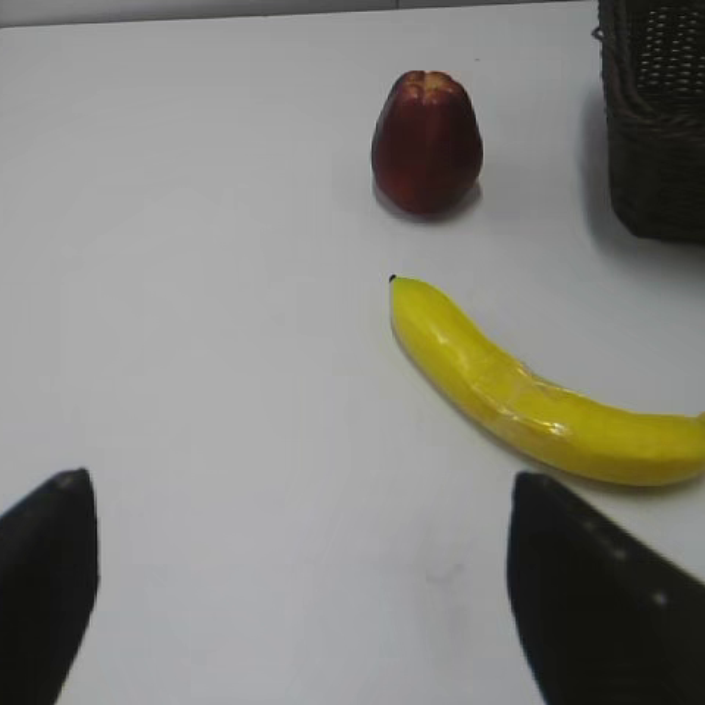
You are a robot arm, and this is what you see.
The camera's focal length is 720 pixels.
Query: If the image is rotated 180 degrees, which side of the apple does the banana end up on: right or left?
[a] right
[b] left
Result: [b]
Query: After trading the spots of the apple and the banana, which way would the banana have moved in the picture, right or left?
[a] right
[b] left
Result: [b]
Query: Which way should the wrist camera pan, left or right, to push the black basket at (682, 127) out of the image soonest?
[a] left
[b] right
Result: [a]
